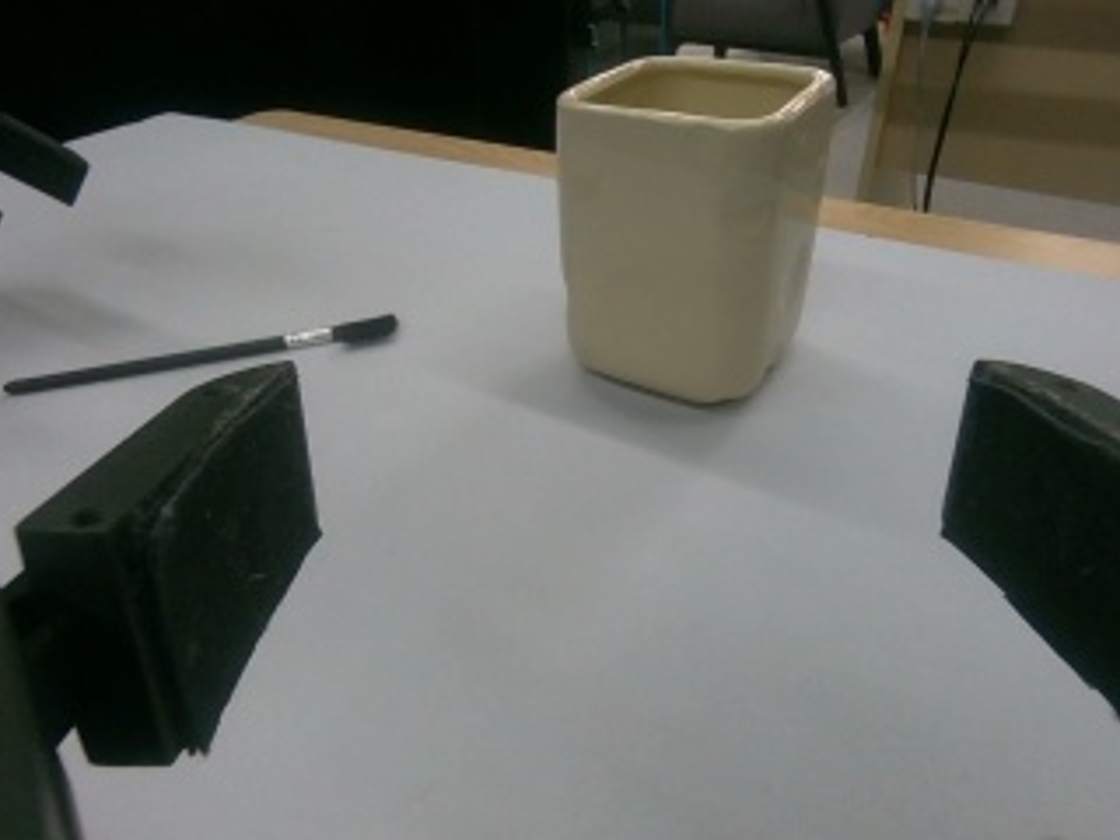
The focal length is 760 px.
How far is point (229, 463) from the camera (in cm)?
7.6
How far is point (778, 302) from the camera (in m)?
0.28
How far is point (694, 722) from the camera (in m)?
0.19
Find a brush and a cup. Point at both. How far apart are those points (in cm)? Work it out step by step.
Brush: at (194, 362), depth ≈ 33.4 cm
Cup: at (694, 218), depth ≈ 24.7 cm
Offset across the image ≈ 21.1 cm
Depth offset = 33.4 - 24.7 = 8.7 cm
Straight-line distance = √(offset across the image² + depth offset²) = √(21.1² + 8.7²) = 22.8 cm
